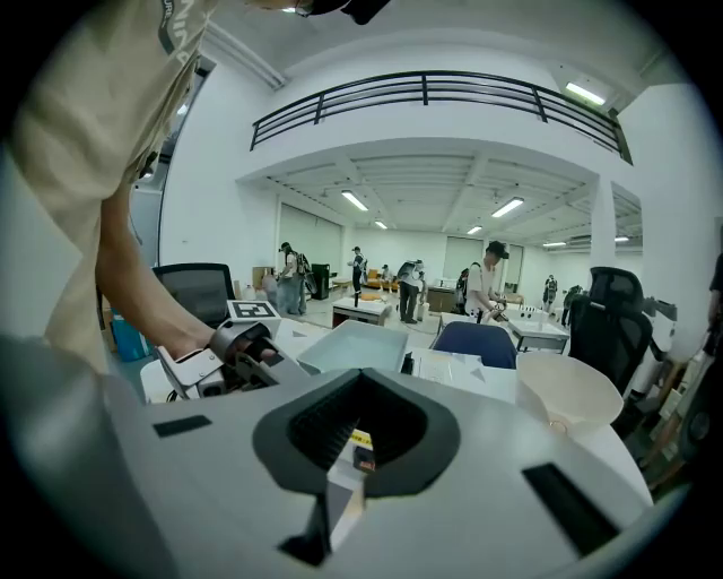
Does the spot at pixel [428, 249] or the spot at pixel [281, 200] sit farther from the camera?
That would be the spot at pixel [428, 249].
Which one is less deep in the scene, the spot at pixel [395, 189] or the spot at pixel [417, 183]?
The spot at pixel [417, 183] is in front.
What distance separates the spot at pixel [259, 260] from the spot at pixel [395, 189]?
Roughly 3.23 meters in a straight line.
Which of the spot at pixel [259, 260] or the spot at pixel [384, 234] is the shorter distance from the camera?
The spot at pixel [259, 260], it seems.
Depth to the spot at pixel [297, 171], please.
About 2.68 meters.
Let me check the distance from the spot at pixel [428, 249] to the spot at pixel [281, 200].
roughly 4.13 meters
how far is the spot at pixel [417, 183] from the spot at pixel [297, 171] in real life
Roughly 2.22 meters in a straight line.
